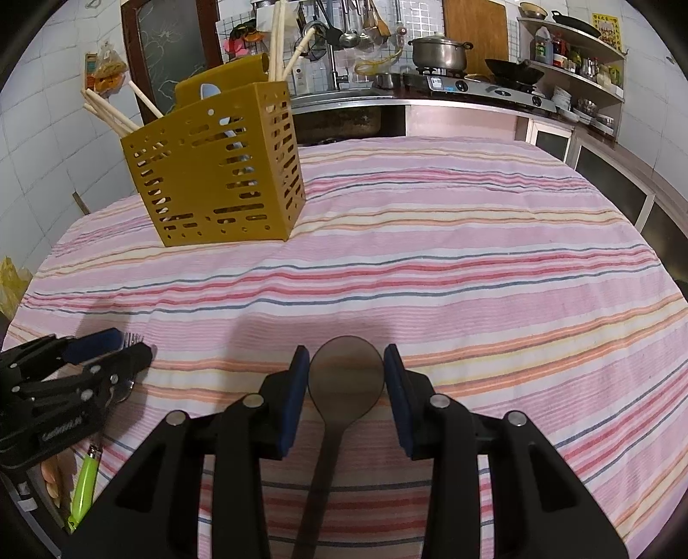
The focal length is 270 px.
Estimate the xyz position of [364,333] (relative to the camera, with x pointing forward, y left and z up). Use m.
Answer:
(0.147, -0.011, -0.028)

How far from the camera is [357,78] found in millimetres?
1072

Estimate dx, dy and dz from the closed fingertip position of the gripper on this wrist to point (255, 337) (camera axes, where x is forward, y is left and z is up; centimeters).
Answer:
(2.2, 5.5, 0.3)

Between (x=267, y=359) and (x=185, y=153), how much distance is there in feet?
0.563

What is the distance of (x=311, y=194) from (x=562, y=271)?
245 mm

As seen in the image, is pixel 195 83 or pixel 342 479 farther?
pixel 195 83

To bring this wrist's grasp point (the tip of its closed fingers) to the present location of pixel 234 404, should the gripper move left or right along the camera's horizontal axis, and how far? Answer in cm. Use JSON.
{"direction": "left", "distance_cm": 3.8}

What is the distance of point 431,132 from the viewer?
87.7 centimetres

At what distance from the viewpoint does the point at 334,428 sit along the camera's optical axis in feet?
0.354

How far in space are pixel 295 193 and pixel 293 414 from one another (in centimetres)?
19.7

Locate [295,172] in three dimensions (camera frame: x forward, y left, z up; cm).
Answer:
(23.1, 4.6, 10.4)

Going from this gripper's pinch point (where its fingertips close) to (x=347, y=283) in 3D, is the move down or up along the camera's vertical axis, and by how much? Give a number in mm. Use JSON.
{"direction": "up", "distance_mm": 36}

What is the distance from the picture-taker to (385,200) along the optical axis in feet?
0.777

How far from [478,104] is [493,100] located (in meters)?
0.148

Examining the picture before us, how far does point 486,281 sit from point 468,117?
1.028m

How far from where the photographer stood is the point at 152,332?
161 millimetres

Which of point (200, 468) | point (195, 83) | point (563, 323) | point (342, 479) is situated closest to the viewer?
point (200, 468)

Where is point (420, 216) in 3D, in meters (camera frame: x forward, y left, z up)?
(0.216, -0.064, 0.057)

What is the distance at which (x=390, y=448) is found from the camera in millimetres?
102

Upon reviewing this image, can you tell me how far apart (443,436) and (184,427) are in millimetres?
77

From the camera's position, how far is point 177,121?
147 millimetres

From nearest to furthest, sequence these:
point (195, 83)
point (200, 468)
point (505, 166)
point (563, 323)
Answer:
point (200, 468) < point (563, 323) < point (195, 83) < point (505, 166)

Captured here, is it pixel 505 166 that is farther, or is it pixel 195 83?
pixel 505 166

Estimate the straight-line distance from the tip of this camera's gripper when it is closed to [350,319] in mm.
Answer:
29

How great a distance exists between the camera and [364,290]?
0.167 meters

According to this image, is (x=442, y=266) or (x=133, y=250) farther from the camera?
(x=133, y=250)

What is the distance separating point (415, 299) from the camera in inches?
6.22
